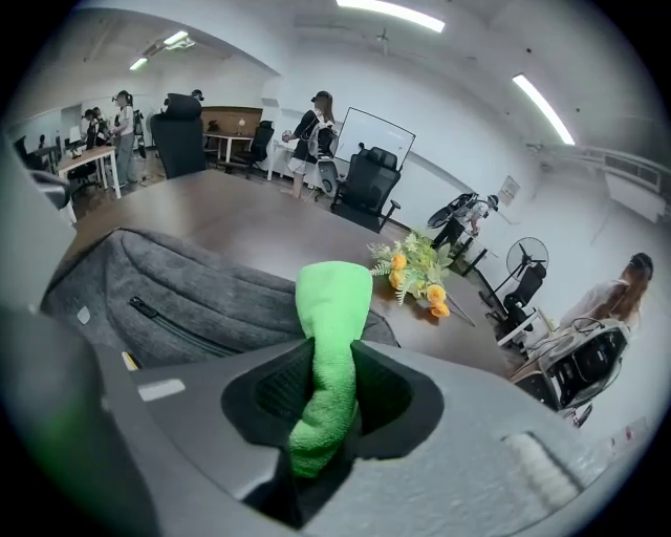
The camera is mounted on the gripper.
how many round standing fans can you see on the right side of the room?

there's one round standing fan.

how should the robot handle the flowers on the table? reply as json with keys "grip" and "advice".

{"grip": "gentle", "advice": "hold them by the stems and avoid squashing the petals or leaves"}

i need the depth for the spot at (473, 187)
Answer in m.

I'd estimate 2.31 meters.

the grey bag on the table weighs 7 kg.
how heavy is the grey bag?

the grey bag weighs 7 kg.

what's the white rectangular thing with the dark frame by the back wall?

it looks like a whiteboard.

